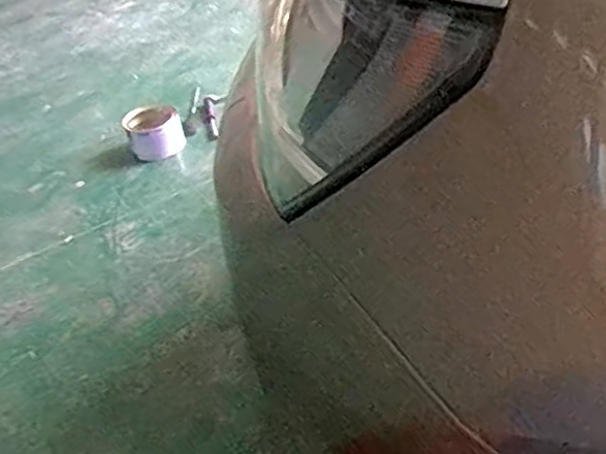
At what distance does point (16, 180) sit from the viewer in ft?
5.44

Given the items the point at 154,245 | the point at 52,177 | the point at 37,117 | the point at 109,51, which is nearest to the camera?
the point at 154,245

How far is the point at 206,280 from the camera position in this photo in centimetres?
129.6

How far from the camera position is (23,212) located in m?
1.52

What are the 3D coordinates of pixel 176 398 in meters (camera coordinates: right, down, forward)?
(-0.219, 0.295, 1.148)

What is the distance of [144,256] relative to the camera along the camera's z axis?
136.4 cm

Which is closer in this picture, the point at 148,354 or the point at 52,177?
the point at 148,354

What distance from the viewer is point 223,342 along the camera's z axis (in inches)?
47.23

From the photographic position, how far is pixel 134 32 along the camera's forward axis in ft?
7.46

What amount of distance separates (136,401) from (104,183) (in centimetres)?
62.1

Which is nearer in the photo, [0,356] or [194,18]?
[0,356]

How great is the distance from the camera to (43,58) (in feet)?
6.99

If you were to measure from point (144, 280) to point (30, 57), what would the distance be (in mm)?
1183

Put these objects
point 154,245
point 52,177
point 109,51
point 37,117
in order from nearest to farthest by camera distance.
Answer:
point 154,245, point 52,177, point 37,117, point 109,51

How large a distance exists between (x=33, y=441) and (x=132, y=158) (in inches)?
30.82

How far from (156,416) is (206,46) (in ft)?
4.73

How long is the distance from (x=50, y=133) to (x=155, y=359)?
803 mm

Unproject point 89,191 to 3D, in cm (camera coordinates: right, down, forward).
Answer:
(-49.3, -8.2, 154.9)

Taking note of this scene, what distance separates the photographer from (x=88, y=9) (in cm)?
243.7

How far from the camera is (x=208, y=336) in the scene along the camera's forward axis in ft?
3.97

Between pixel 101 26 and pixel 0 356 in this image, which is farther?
pixel 101 26

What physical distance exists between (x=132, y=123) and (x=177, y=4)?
841 mm

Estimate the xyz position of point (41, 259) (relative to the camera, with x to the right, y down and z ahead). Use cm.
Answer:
(-53.7, 6.7, 138.3)
